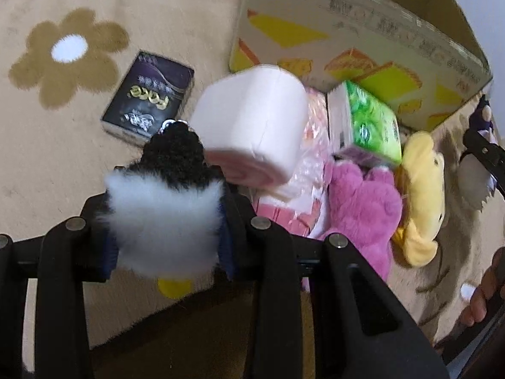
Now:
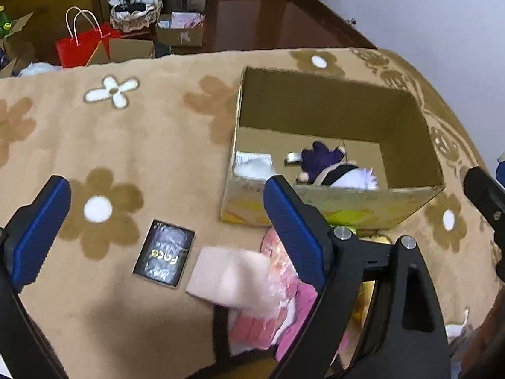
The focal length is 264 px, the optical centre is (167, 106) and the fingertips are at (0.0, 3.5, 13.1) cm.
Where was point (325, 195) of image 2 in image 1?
[378, 15]
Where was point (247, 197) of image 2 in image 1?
[273, 8]
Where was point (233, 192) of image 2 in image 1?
out of view
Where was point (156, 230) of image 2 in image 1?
[142, 62]
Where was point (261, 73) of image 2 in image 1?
out of view
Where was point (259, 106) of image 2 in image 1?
out of view
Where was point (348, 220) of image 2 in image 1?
[389, 92]
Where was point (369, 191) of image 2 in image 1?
[428, 30]
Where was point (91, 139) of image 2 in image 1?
out of view
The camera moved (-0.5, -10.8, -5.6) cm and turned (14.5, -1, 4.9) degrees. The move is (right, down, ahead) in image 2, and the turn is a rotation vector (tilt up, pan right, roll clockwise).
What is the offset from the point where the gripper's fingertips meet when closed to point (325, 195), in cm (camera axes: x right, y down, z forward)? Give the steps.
Match in image 1: (378, 15)
Lens distortion: too large to triangulate
Depth ≈ 18.0 cm
Right of the camera ≈ 13.0 cm
Down from the camera ≈ 7.3 cm
From the fingertips = (right, down, depth) − fingertips = (13.0, 7.3, 18.0) − (0.0, 3.5, 13.1) = (13.0, 3.8, 4.9) cm
Is that point where the fingertips would close? no
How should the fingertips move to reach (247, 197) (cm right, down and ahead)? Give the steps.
Match in image 1: (273, 8)
Lens distortion: too large to triangulate
Depth ≈ 21.0 cm
Right of the camera ≈ 6.8 cm
Down from the camera ≈ 7.8 cm
From the fingertips = (right, down, depth) − fingertips = (6.8, 7.8, 21.0) − (0.0, 3.5, 13.1) = (6.8, 4.3, 7.9) cm
Is that point where the fingertips would close? no
